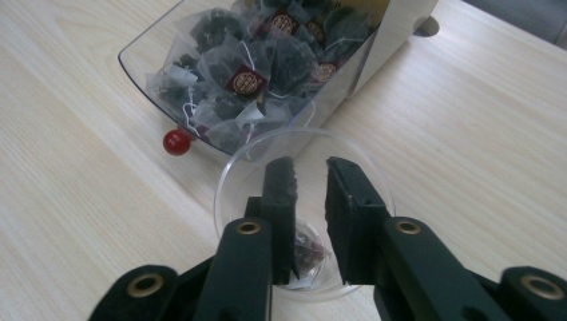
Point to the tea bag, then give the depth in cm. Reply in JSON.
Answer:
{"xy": [308, 254], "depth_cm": 16.4}

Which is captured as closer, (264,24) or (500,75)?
(264,24)

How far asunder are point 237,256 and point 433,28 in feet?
1.180

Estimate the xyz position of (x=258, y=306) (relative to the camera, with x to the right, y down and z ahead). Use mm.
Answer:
(-4, 24, 48)

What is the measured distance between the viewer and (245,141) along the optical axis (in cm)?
17.0

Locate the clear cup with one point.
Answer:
(230, 194)

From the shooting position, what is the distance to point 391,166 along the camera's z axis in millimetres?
232

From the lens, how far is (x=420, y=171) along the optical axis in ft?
0.761

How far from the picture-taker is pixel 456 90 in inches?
11.02

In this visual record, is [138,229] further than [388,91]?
No

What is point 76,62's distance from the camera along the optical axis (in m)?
0.259

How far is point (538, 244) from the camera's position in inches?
8.32

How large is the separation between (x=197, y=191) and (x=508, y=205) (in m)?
0.238

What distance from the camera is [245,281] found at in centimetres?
5.4

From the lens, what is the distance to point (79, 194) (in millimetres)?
202

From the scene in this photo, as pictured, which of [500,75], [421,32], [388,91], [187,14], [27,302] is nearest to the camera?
[27,302]

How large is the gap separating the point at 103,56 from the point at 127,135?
0.310 ft

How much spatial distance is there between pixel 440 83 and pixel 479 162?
3.45 inches

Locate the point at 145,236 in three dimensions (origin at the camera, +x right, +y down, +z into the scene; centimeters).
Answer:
(-9.1, 5.0, 19.2)
